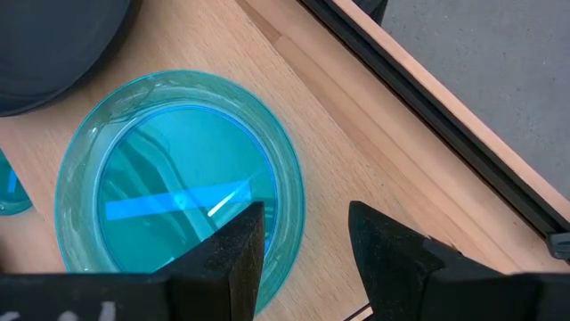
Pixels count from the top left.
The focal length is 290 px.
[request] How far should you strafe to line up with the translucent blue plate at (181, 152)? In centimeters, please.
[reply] 7.5 left
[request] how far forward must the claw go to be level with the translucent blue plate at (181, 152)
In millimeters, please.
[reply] 77
